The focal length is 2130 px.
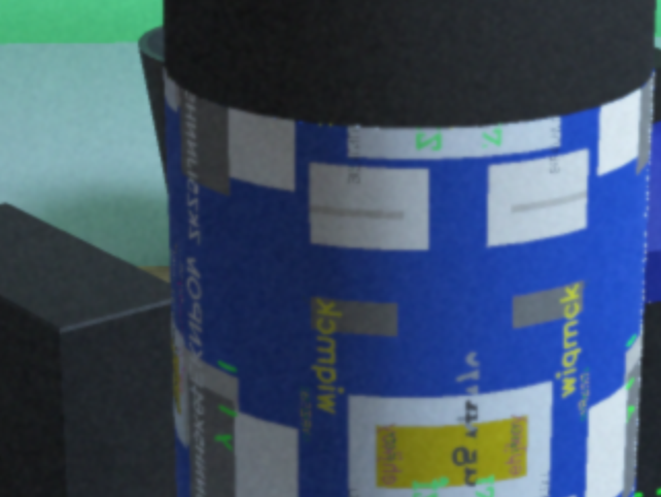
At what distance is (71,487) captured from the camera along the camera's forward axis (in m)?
0.524

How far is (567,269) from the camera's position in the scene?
361 millimetres

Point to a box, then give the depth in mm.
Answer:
(33, 374), 525 mm

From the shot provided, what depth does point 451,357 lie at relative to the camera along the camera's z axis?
0.358 meters

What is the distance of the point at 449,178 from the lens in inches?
13.67

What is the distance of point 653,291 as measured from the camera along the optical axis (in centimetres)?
48.9

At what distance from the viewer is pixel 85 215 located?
2.592 feet

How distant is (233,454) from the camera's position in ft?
1.239
